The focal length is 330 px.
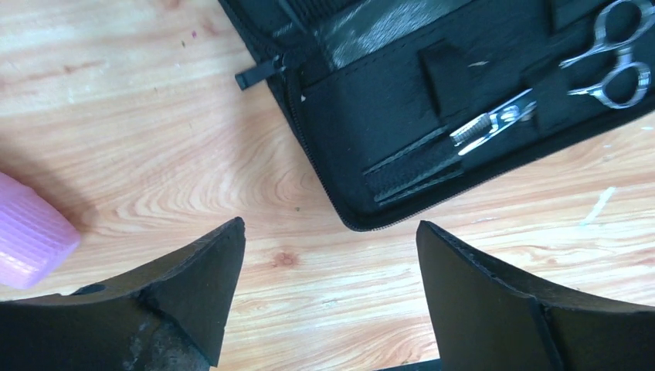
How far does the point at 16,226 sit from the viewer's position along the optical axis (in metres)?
0.167

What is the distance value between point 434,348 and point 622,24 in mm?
236

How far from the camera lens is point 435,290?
0.124m

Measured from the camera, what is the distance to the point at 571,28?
6.65 inches

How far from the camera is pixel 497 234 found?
0.223 meters

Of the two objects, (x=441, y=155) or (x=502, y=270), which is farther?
(x=441, y=155)

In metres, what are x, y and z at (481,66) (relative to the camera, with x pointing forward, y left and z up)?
(0.175, -0.078, 0.065)

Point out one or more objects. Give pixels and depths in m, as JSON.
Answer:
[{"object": "pink tube", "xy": [31, 243], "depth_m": 0.170}, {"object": "open case", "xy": [371, 93], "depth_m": 0.177}]

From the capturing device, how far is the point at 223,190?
19.9 cm

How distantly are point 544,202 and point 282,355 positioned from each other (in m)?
0.214

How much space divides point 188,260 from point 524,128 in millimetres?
180

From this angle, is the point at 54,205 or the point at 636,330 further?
the point at 54,205

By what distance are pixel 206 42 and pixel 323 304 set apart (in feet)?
0.586

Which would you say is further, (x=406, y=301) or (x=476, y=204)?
(x=406, y=301)

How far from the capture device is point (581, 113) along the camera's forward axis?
0.182 meters

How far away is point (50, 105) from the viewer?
0.176 metres

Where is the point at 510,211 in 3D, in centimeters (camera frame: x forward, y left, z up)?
(21.6, -11.5, -1.5)

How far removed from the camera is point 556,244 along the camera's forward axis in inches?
8.99
